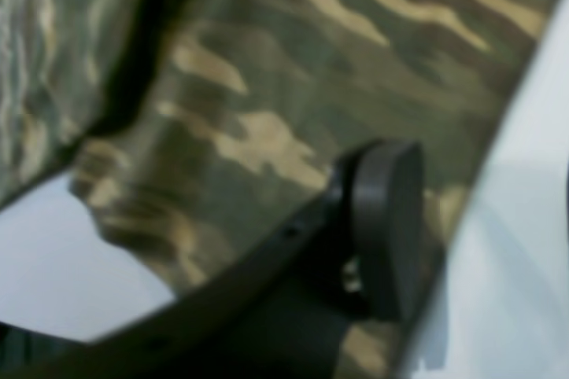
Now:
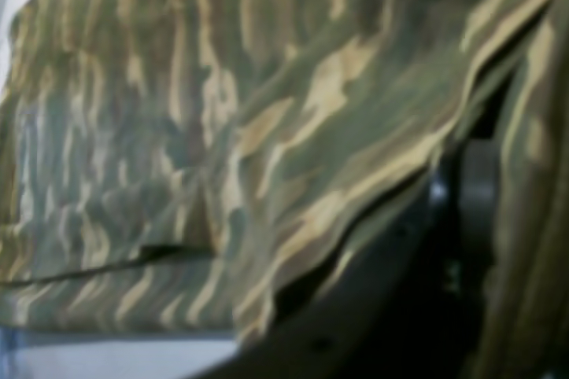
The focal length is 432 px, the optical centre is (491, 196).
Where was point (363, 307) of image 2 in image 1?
on the gripper
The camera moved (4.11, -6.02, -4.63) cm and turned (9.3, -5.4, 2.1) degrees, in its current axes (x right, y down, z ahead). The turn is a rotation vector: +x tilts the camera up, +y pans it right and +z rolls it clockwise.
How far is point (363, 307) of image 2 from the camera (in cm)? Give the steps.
Match in image 1: it moves with the camera, so can't triangulate
Depth: about 6.6 cm
